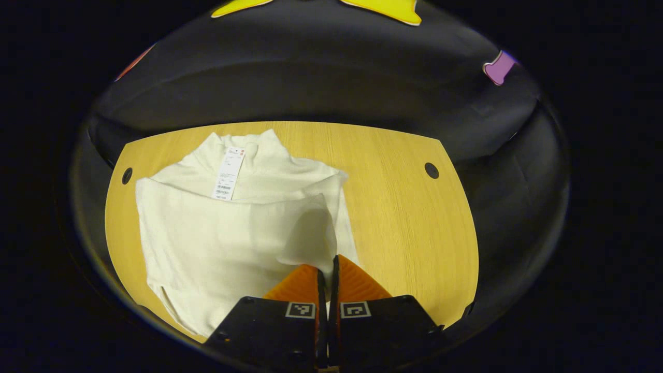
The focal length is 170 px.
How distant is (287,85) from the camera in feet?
0.770

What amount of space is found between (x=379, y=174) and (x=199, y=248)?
1.175 feet

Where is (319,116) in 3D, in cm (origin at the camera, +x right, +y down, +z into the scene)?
(-2.5, -18.5, 33.4)

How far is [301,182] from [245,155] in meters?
0.118

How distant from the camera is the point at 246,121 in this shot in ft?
0.998

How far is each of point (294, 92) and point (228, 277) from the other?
373mm

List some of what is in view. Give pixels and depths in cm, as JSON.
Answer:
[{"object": "pale wooden worktop", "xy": [408, 217], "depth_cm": 28.5}]

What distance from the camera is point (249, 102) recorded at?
252mm

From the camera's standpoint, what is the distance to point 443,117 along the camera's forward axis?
1.126ft

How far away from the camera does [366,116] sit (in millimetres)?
351

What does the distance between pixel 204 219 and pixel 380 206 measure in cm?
30.3

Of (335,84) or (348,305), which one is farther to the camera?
(335,84)

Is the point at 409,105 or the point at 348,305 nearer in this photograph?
the point at 348,305

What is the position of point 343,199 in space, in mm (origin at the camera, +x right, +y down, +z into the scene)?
(20, 18, 273)

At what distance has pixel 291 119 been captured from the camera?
1.078ft

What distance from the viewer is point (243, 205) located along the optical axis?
0.228 m

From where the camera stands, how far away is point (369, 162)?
32.4 cm

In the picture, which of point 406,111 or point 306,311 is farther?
point 406,111
